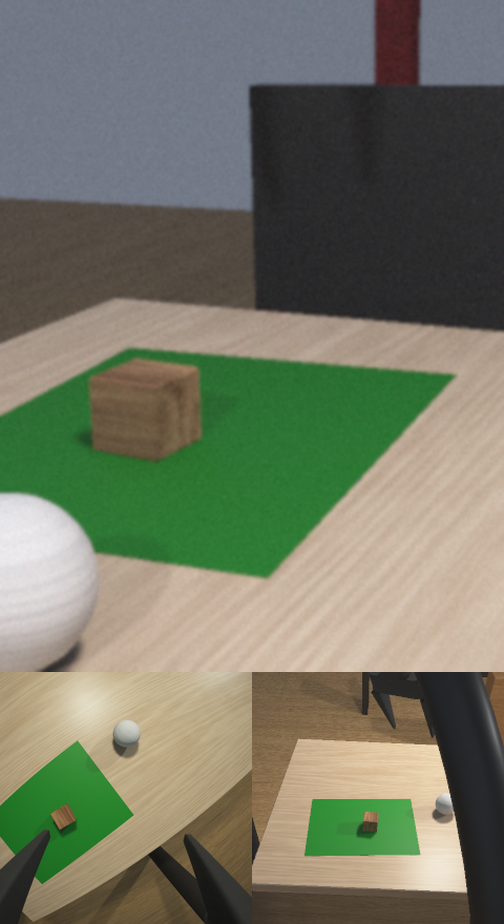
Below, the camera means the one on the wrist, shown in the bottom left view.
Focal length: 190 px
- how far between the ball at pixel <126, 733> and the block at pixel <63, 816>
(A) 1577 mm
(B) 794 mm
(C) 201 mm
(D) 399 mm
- (C)
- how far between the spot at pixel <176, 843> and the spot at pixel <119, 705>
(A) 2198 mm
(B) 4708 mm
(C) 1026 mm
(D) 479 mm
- (C)
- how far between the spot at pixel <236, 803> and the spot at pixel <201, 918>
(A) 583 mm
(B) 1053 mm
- (B)
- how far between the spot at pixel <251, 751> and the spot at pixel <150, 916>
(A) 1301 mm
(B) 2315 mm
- (A)
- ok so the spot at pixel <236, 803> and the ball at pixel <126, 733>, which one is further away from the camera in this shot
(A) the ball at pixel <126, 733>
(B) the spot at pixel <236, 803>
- (B)
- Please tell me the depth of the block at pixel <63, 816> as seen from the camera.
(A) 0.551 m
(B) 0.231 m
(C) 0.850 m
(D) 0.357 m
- (D)
